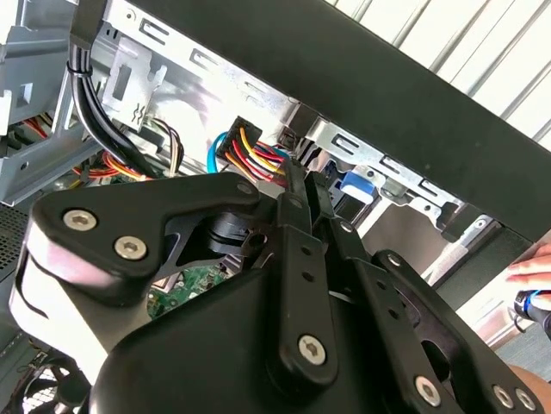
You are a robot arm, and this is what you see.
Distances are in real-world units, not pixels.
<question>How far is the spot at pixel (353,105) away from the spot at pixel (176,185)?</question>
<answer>8.0 cm.</answer>
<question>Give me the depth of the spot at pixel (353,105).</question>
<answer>13.8 cm.</answer>
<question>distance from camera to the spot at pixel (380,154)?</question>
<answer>15.0 cm.</answer>
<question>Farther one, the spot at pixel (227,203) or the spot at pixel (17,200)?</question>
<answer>The spot at pixel (17,200).</answer>
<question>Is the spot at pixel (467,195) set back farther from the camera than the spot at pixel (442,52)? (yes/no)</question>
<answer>No.</answer>
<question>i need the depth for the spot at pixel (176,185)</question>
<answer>9.8 cm.</answer>
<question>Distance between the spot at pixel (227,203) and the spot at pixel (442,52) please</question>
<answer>27.1 cm.</answer>
